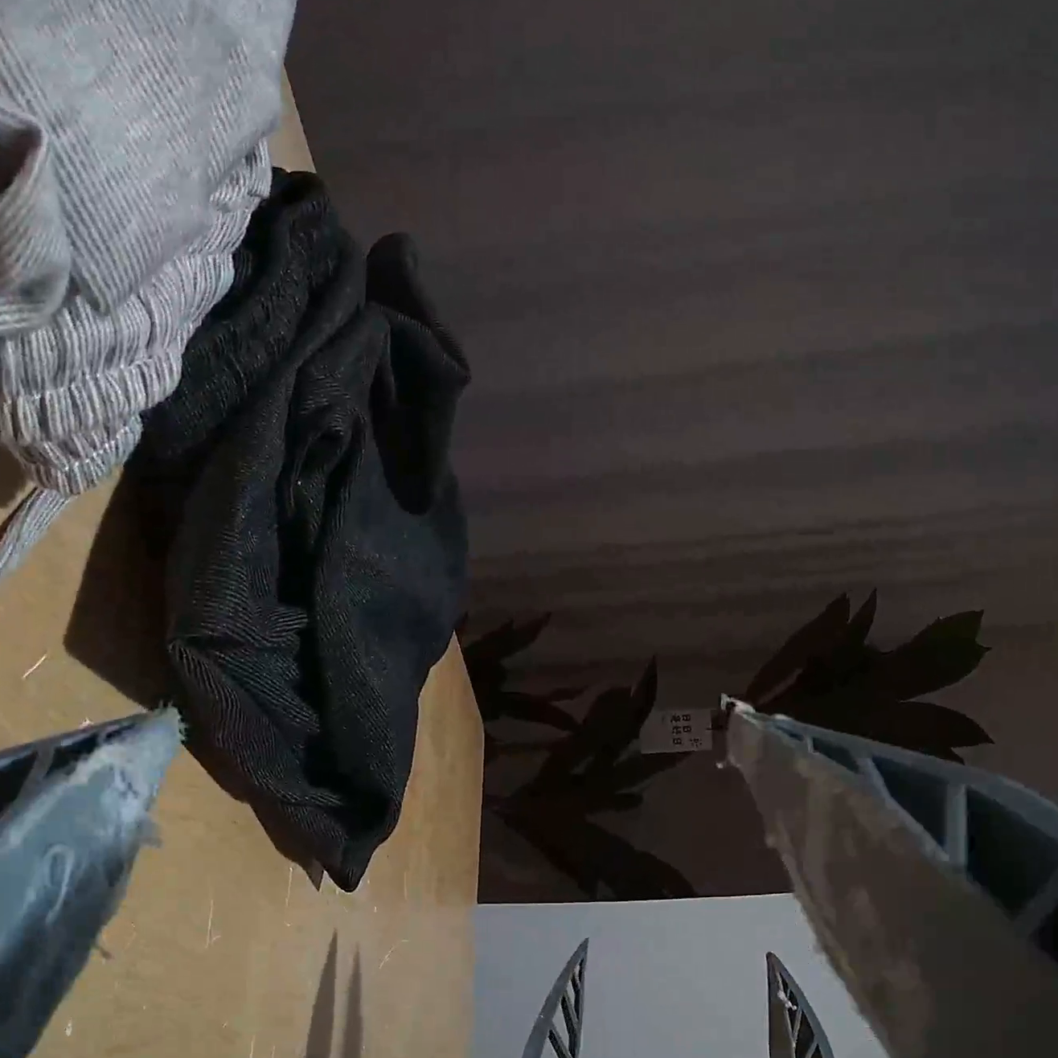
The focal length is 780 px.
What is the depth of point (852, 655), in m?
1.35
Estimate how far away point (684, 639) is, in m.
1.59
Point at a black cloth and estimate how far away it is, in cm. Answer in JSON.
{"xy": [318, 543], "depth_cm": 26.6}
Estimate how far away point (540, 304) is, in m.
1.06
